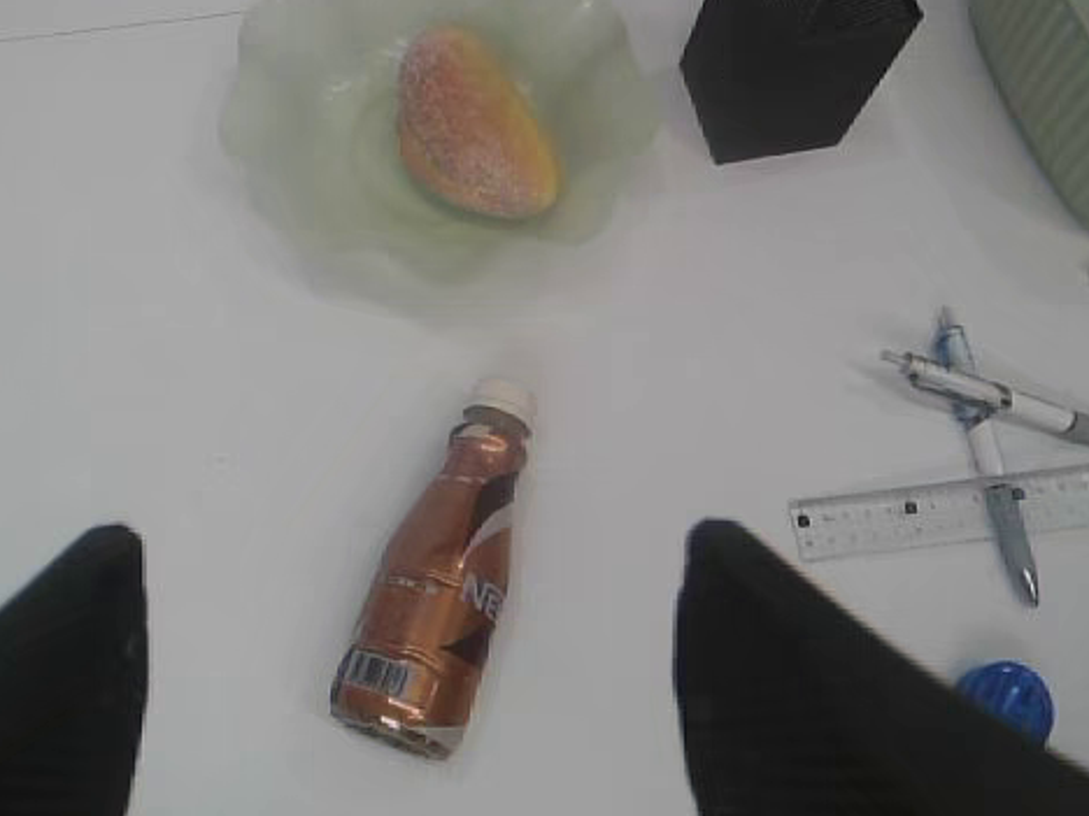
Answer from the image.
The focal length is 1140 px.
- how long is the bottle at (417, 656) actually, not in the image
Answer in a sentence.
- The longest side of the bottle at (417, 656) is approximately 0.164 meters.
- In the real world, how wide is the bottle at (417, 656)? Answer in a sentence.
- The width across the bottle at (417, 656) works out to 0.052 meters.
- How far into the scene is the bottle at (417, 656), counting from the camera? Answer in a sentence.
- The image puts the bottle at (417, 656) at a depth of 0.459 meters.
